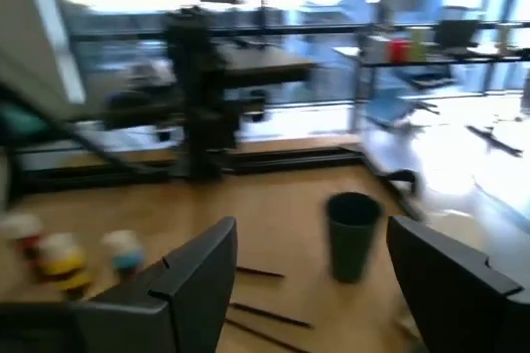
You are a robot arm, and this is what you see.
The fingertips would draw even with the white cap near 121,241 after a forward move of 0.23 meters.
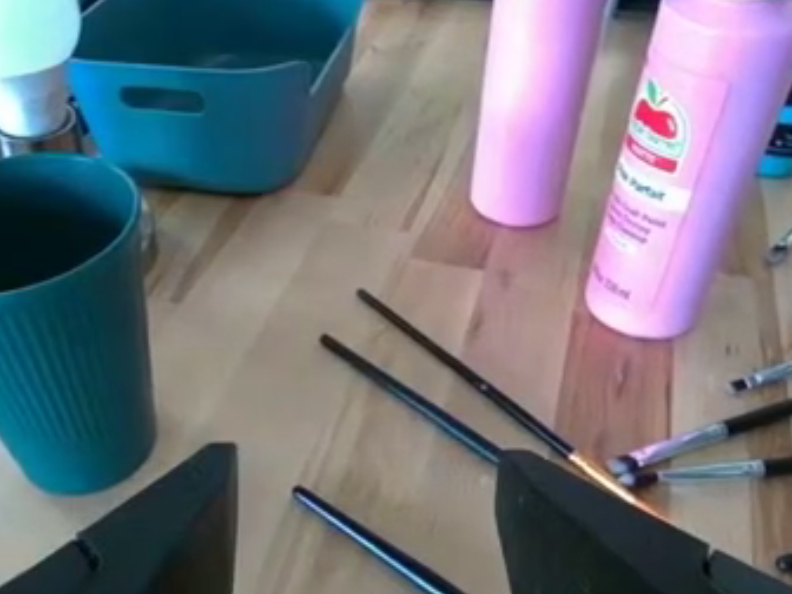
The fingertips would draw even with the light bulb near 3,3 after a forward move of 0.22 meters.
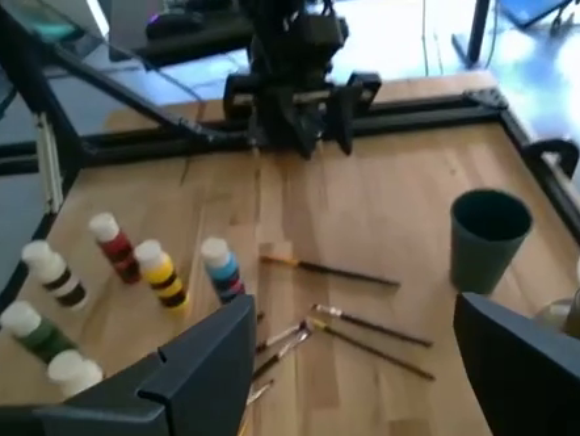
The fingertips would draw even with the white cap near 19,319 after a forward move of 0.25 meters.
